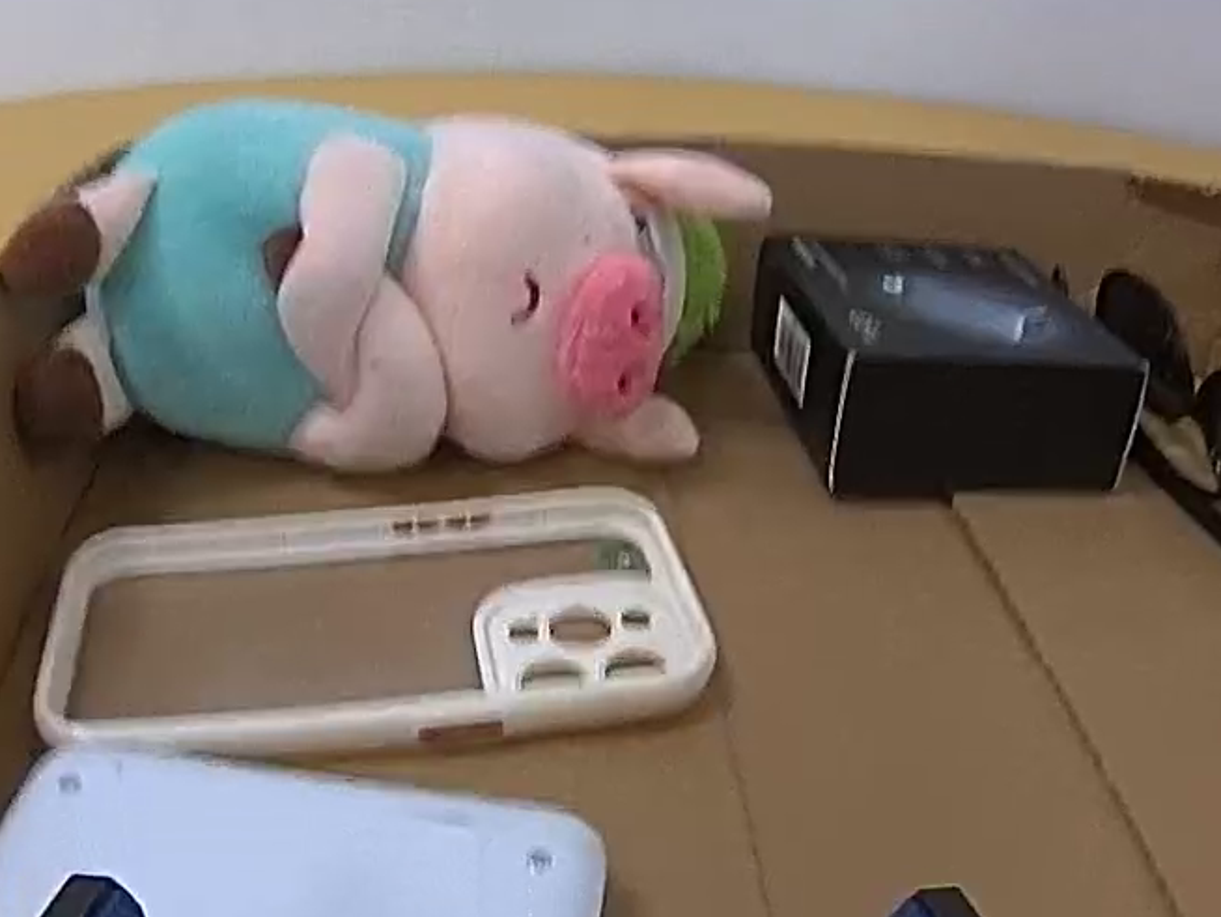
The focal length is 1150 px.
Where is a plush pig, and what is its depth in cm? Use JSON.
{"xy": [322, 282], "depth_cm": 27.8}
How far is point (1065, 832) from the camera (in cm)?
22.6
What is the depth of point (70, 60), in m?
0.750
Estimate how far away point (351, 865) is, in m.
0.186
